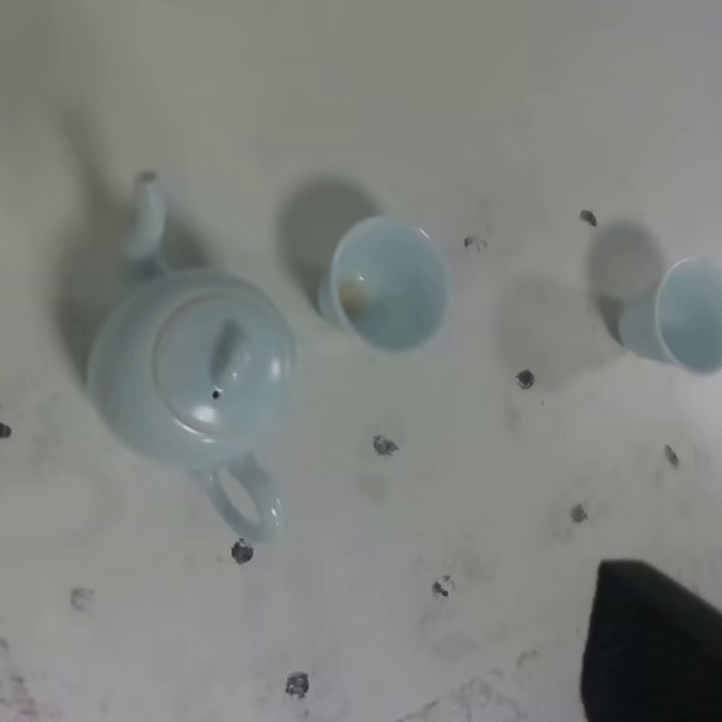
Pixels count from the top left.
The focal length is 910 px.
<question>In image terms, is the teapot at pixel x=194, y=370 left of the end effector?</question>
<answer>Yes</answer>
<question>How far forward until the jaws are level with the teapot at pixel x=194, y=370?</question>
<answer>Along the gripper's pointing direction, the teapot at pixel x=194, y=370 lies ahead of the fingertips by 16.5cm.</answer>
